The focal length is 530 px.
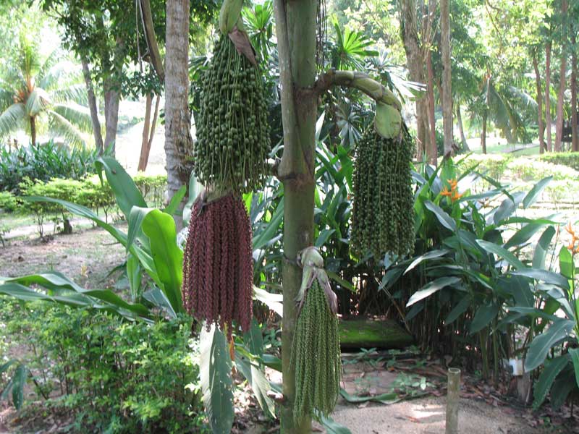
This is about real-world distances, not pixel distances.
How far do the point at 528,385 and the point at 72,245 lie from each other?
22.9ft

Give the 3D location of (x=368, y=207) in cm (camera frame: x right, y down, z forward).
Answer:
(25, -3, 168)

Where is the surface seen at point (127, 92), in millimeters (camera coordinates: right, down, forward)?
(-2286, -1764, 7531)

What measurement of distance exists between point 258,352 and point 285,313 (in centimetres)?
130

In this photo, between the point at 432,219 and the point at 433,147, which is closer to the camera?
the point at 432,219

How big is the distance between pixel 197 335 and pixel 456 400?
1.63m

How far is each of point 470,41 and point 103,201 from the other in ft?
54.4

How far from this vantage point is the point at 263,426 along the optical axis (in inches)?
123

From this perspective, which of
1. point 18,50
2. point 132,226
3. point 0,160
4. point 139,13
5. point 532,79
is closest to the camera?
point 132,226

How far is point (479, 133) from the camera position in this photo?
53.1 metres

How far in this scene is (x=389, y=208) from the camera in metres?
1.66

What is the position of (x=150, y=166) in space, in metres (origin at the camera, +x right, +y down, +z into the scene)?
(-8.75, -3.16, 33.47)

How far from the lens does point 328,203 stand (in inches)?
176

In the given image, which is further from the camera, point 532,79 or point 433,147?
point 532,79

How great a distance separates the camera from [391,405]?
11.3ft

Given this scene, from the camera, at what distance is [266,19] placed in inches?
257

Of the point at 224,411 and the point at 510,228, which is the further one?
the point at 510,228

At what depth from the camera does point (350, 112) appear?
7.25 m

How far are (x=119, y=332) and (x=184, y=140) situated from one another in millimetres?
2304

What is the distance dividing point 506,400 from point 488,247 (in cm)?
109

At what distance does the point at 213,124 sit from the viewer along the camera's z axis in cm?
141

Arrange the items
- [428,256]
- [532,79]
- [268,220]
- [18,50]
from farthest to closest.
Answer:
[532,79] > [18,50] > [268,220] > [428,256]

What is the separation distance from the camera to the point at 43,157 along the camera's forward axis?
12.9 m
